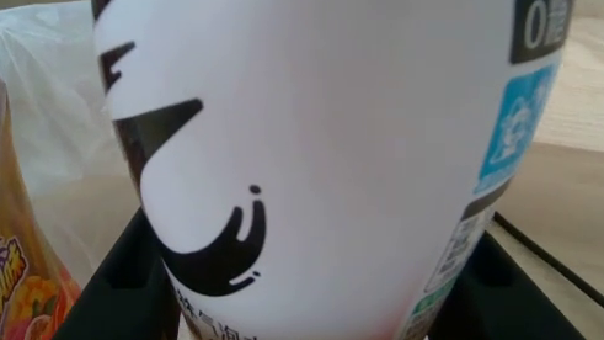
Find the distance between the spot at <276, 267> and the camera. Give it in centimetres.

6.3

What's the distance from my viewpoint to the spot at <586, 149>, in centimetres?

36.6

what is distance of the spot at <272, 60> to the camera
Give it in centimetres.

4.8

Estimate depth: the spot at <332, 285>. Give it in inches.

2.5

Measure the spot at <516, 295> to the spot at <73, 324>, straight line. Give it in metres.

0.086

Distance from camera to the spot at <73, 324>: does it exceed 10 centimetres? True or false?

False

